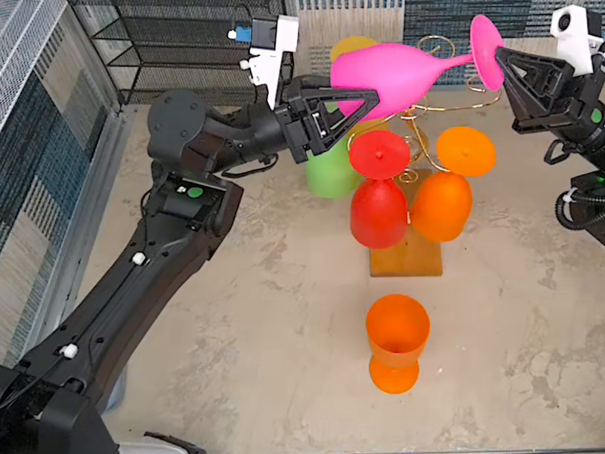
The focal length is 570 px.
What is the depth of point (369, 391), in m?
0.844
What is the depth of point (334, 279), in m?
0.950
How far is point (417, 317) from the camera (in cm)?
74.9
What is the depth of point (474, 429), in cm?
81.0
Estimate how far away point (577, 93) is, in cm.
57.0
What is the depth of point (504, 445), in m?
0.794
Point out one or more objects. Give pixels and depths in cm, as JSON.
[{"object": "dark orange plastic wine glass", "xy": [398, 328], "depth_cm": 79.6}]
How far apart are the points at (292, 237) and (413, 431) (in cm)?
37.1
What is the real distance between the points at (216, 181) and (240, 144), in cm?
4.5
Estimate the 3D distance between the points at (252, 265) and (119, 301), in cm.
50.5
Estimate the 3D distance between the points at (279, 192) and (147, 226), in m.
0.527
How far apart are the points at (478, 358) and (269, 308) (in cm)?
34.4
